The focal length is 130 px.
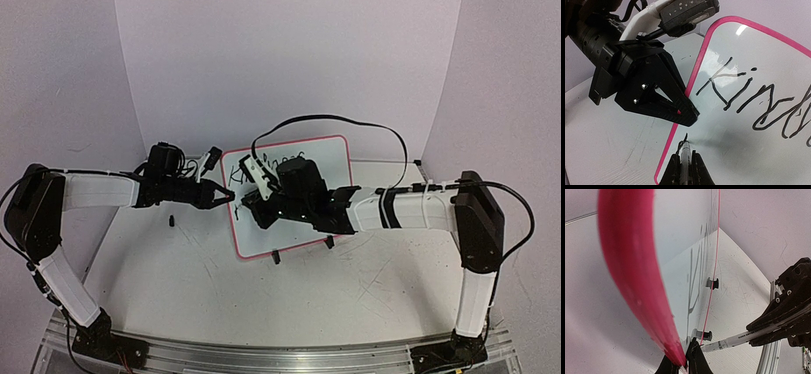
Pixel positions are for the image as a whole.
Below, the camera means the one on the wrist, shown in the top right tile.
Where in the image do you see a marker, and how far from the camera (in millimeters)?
[685,154], 90 millimeters

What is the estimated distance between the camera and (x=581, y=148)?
0.253 meters

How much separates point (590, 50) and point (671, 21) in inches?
3.80

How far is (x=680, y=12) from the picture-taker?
9.4 centimetres

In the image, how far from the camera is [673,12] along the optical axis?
0.095m

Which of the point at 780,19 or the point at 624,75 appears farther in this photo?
the point at 780,19

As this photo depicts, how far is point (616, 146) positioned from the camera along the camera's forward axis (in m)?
0.268

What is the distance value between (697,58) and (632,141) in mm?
253

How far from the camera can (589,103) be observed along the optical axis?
13.68 inches

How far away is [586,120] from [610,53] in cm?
33.6

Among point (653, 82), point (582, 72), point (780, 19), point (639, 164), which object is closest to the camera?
point (653, 82)

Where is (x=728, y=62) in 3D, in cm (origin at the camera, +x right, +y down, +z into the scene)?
(3.9, -2.7, 11.4)

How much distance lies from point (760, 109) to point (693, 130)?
0.245 feet

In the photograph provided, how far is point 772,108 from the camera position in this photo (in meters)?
0.103

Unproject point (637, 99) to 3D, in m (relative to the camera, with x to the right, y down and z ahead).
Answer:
(-0.048, 0.007, 0.128)

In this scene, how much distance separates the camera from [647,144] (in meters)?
0.279

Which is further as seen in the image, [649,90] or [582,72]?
[582,72]

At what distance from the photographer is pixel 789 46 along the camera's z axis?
0.086m
